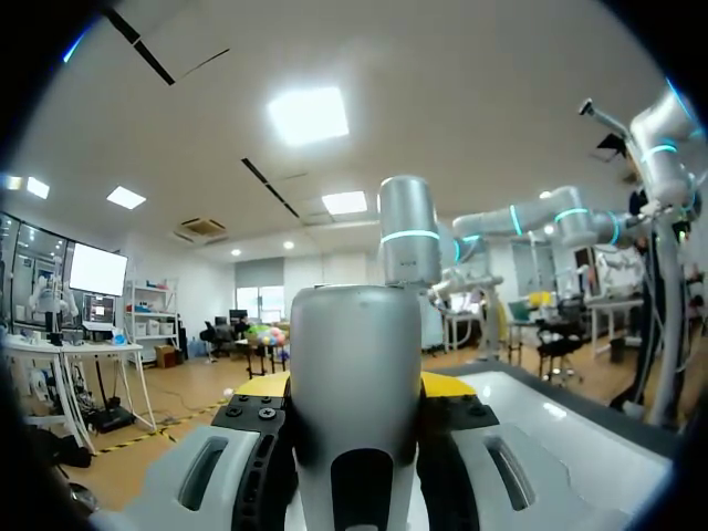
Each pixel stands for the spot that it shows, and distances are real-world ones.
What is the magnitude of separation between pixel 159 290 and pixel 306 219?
3308mm

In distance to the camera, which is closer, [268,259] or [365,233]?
[365,233]

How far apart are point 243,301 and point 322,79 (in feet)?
16.863

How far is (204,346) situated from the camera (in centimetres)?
429.0

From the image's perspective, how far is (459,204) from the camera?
3531mm

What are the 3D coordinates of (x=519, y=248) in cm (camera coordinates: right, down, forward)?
(367.7, -58.4, 447.8)

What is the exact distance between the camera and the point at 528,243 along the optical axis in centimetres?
430.3

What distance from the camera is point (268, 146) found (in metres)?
1.993

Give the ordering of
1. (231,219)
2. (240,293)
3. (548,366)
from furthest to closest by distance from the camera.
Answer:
1. (240,293)
2. (231,219)
3. (548,366)

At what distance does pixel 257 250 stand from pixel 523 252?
605.7 cm

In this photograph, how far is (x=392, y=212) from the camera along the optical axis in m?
0.369

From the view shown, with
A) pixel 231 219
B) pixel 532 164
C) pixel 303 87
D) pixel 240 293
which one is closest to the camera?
pixel 303 87

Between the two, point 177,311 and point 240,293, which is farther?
point 240,293

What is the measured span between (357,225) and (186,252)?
12.515ft

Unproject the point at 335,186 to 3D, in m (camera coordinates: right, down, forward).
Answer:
(-0.318, -1.163, 2.964)

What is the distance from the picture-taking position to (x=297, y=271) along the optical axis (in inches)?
210.09

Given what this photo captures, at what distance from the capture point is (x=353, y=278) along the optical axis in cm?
521.6

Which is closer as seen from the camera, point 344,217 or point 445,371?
point 445,371

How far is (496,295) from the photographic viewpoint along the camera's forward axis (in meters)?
2.017

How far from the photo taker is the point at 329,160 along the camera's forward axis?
240.8cm

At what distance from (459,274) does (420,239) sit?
1.516 metres

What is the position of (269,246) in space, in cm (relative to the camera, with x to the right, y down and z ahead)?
(-192.3, -58.8, 472.2)

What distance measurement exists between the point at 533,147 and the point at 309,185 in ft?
9.615
